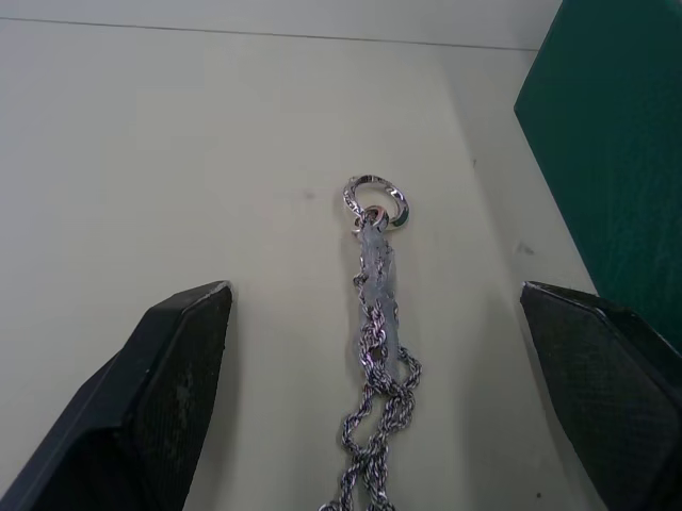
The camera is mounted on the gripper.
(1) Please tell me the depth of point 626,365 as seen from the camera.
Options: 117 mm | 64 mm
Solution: 64 mm
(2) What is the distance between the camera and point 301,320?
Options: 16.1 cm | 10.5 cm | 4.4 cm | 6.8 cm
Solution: 10.5 cm
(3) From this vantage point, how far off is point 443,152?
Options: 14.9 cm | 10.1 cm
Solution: 14.9 cm
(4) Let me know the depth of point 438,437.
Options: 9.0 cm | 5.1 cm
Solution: 9.0 cm
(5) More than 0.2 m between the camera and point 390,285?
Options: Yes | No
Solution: No
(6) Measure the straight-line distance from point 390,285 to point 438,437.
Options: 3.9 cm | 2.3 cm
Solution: 3.9 cm
